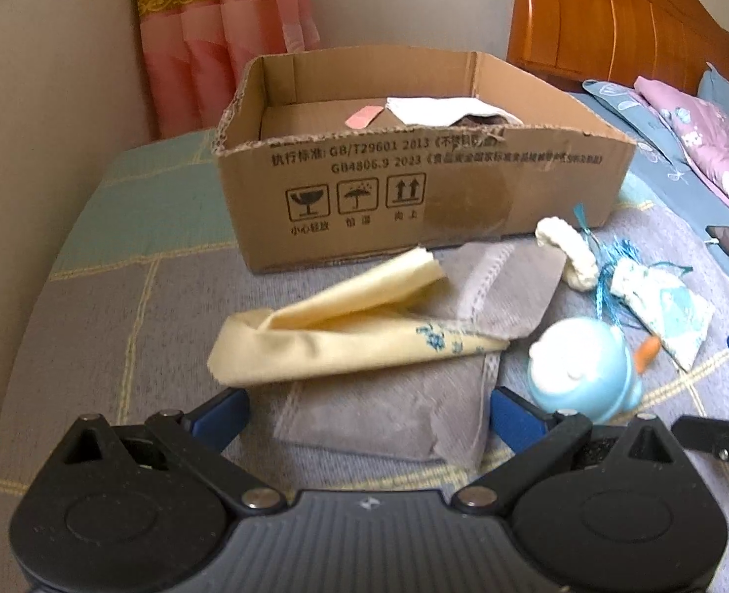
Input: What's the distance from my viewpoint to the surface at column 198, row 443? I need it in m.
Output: 0.077 m
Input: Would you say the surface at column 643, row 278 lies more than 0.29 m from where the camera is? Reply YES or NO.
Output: NO
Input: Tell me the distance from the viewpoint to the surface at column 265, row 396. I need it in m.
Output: 0.147 m
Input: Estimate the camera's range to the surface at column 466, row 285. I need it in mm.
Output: 161 mm
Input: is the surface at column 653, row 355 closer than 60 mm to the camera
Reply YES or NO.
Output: NO
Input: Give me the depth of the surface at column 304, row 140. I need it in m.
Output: 0.144 m
